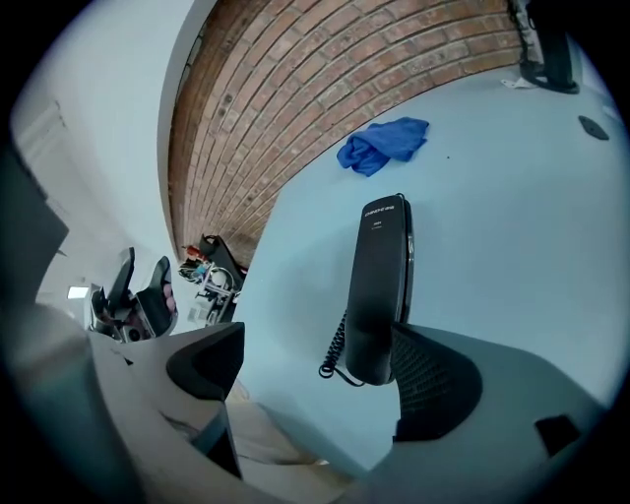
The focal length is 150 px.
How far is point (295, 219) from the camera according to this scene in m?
0.422

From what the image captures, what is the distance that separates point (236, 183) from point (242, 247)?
97.9cm

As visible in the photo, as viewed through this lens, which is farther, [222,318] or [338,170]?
[222,318]

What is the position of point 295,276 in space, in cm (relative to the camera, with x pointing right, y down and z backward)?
(-4.0, 5.1, -29.6)

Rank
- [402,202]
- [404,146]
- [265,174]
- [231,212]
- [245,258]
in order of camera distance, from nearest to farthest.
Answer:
1. [402,202]
2. [404,146]
3. [265,174]
4. [231,212]
5. [245,258]

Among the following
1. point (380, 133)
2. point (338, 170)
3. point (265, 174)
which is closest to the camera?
point (380, 133)

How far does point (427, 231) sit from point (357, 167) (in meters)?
0.206

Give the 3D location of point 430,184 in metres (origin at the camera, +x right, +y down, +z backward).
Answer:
(0.162, -0.094, -0.168)

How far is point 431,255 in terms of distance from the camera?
0.137 m

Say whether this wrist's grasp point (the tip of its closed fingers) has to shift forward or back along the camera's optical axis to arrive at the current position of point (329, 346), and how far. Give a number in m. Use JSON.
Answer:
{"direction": "forward", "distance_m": 0.068}

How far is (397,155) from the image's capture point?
211 millimetres

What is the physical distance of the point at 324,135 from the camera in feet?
1.582

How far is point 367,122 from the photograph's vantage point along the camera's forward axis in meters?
0.404

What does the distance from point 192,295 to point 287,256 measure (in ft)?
9.358

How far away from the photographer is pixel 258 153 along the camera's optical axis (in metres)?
0.585

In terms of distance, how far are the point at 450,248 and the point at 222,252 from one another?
137.4cm

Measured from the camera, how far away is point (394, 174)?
22.5cm

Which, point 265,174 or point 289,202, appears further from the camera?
point 265,174

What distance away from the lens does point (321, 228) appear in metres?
0.305

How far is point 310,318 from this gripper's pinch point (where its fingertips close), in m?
0.124

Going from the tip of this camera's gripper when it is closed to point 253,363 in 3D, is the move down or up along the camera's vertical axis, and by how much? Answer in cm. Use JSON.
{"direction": "down", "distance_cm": 19.2}

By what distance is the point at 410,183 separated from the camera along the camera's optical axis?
0.632ft

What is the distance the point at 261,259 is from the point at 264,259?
0.084 ft

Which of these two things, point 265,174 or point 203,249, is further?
point 203,249

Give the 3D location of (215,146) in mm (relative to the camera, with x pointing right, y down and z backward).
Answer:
(-494, -516, -555)

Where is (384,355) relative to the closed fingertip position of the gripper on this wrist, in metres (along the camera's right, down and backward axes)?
(0.067, 0.039, -0.001)

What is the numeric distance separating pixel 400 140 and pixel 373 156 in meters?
0.060
